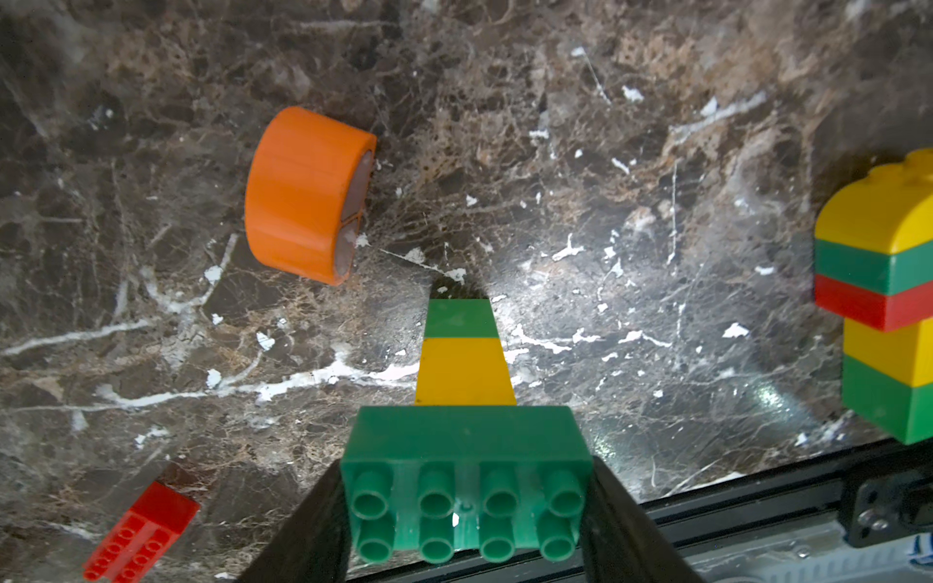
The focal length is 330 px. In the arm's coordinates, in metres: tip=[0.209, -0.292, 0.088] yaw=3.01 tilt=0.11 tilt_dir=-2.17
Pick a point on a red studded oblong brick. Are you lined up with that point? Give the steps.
Red studded oblong brick: pixel (140, 529)
Going straight down, the gripper lands at: (462, 477)
Error right in the picture: about -0.188 m
Error up in the picture: about -0.108 m
Picture right, in the arm's axes = (cos(yaw), sin(yaw)) = (cos(3.01), sin(3.01)) = (-0.991, 0.131)
Picture up, in the arm's axes = (-sin(yaw), cos(yaw)) = (-0.131, -0.991)
Move = error right * picture right + error up * picture up = -0.188 * (-0.991, 0.131) + (-0.108) * (-0.131, -0.991) = (0.200, 0.082) m
Goal = tip + move = (0.209, -0.292) + (0.200, 0.082) = (0.409, -0.210) m
Distance to move = sqrt(0.200^2 + 0.082^2) = 0.216 m
Lined up (within 0.02 m)? 0.216 >= 0.02, so no
